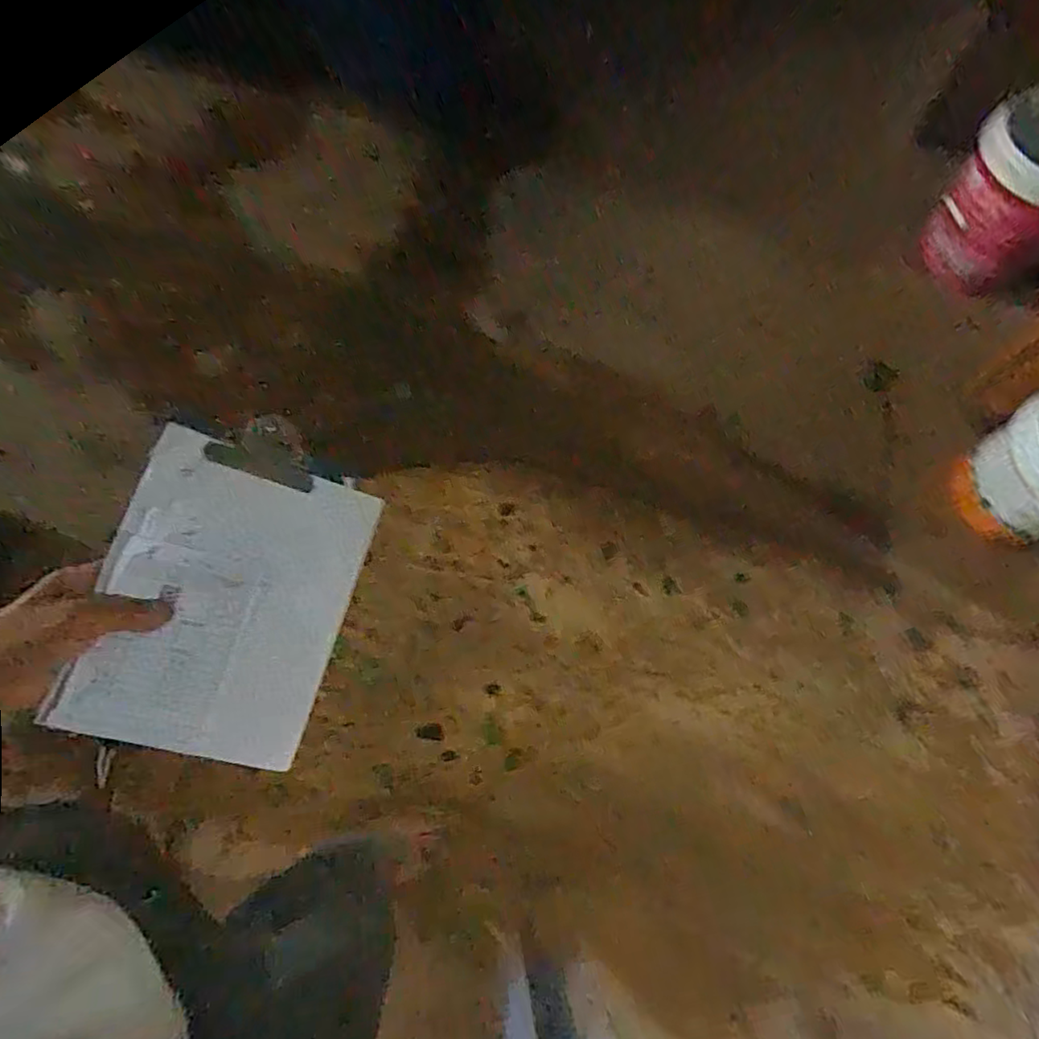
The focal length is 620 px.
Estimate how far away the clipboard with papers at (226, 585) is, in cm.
47.3
